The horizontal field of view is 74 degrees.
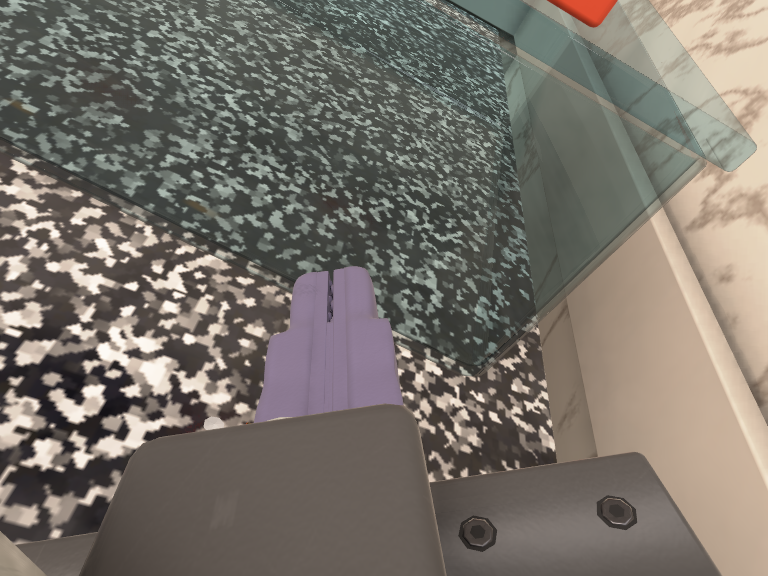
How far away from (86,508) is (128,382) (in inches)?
1.61

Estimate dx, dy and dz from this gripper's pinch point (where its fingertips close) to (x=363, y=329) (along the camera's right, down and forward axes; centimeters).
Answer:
(0.9, 0.4, -3.7)

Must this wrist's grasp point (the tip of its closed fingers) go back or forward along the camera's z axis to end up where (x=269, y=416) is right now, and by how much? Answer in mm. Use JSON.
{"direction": "back", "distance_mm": 57}

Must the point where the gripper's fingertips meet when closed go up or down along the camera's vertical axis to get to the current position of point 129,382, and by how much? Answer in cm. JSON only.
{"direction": "down", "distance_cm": 2.6}

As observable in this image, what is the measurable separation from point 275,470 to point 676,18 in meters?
0.625

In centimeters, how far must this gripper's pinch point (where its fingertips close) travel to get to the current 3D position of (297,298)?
2.2

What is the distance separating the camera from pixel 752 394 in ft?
0.916

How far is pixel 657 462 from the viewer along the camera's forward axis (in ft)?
0.965

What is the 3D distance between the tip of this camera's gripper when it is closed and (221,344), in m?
0.063

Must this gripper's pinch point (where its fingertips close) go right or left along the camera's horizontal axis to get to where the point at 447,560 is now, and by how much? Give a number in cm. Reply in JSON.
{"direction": "right", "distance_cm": 2.2}

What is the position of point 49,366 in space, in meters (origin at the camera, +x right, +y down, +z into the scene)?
(-0.107, 0.025, 0.163)

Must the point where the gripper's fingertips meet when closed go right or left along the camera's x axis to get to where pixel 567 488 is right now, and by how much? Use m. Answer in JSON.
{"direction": "right", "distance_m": 0.039}

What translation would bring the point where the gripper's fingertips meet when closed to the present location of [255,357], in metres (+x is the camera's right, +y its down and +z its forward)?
(-0.036, 0.021, 0.040)

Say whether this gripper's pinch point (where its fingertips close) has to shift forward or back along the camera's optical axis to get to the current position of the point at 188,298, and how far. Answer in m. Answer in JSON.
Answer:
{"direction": "forward", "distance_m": 0.044}

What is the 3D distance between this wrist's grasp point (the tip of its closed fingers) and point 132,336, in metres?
0.080

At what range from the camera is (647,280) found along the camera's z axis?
36.0 centimetres

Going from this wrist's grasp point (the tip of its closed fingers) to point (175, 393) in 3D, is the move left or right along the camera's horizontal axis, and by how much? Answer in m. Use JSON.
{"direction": "left", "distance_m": 0.058}

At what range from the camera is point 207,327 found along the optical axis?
7.74 inches

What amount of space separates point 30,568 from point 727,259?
402mm

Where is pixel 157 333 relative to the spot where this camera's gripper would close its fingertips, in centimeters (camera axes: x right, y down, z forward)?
(-6.9, 1.1, 2.9)
